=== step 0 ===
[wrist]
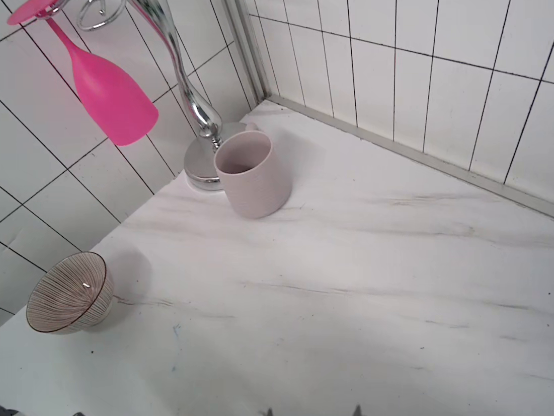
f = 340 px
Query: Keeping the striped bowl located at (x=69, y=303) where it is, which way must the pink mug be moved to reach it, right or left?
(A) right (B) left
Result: (B)
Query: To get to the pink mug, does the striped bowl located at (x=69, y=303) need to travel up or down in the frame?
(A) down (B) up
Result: (B)
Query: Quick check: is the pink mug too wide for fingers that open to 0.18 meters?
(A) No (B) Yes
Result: (A)
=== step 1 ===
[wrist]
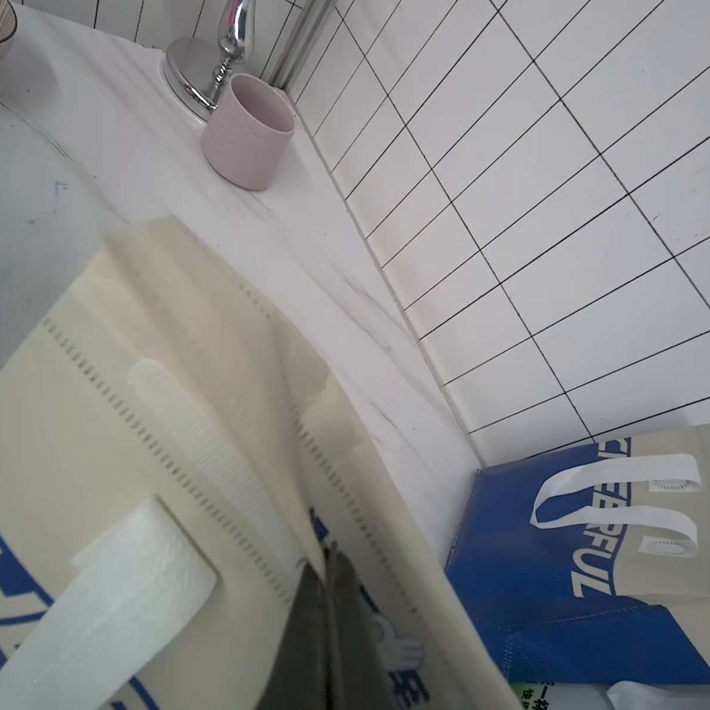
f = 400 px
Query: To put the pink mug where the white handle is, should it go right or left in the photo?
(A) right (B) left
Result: (A)
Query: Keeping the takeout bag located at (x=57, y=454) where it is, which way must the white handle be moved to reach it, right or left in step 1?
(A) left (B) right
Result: (A)
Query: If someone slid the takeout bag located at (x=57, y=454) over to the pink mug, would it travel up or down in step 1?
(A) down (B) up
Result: (B)
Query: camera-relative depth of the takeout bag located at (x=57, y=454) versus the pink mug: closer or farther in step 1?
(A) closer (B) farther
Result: (A)
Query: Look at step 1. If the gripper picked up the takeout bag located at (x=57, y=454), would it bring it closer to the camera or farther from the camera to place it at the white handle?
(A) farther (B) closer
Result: (A)
